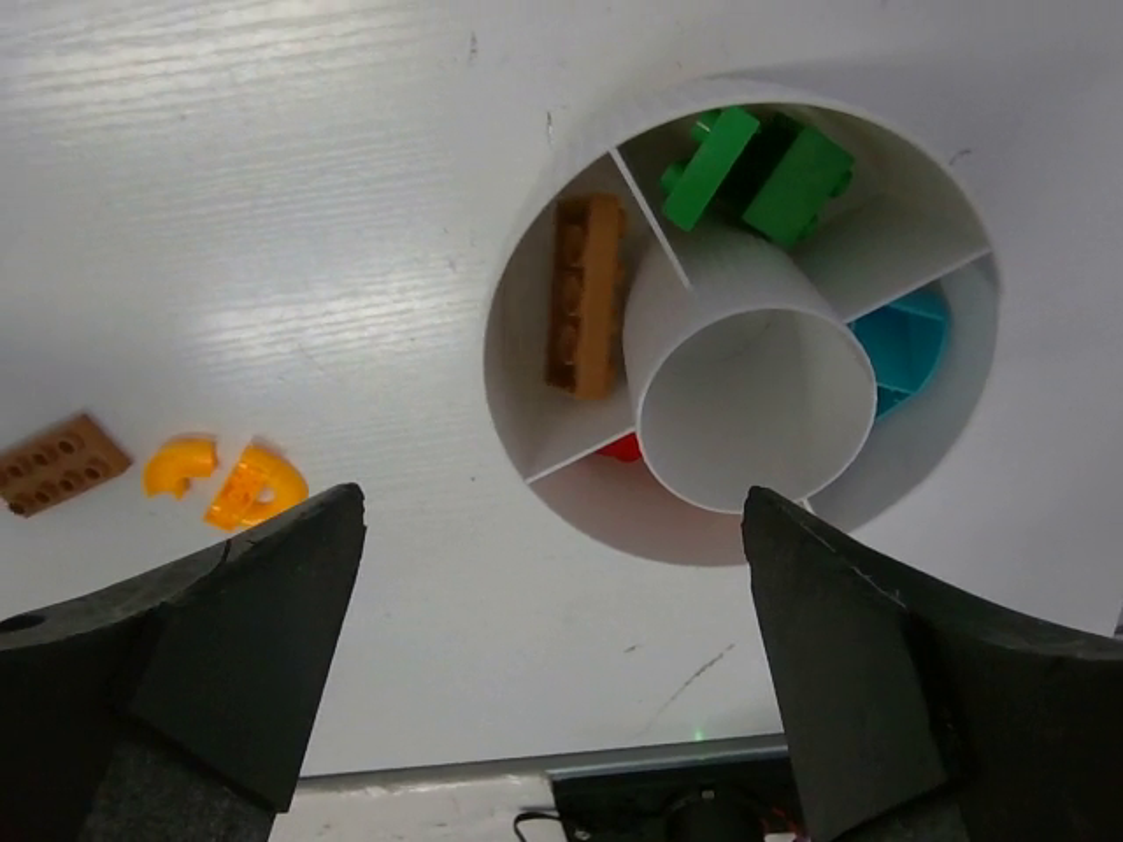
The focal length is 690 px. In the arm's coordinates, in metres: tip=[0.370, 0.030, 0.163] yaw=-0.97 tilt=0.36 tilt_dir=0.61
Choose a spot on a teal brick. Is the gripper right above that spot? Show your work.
Teal brick: pixel (904, 342)
Going straight down, the gripper lands at: (563, 335)
Gap right in the picture ≈ 0.108 m
Gap up in the picture ≈ 0.002 m
Picture right, in the arm's axes = (cos(yaw), sin(yaw)) = (cos(-0.97), sin(-0.97)) = (0.565, -0.825)
Picture up, in the arm's axes = (-sin(yaw), cos(yaw)) = (0.825, 0.565)
Move = gap right * picture right + gap up * picture up = 0.108 * (0.565, -0.825) + 0.002 * (0.825, 0.565) = (0.063, -0.088) m
New position = tip + move = (0.370, 0.030) + (0.063, -0.088) = (0.433, -0.058) m
Distance to move = sqrt(0.063^2 + (-0.088)^2) = 0.108 m
Lined up (within 0.02 m)? 0.108 >= 0.02, so no
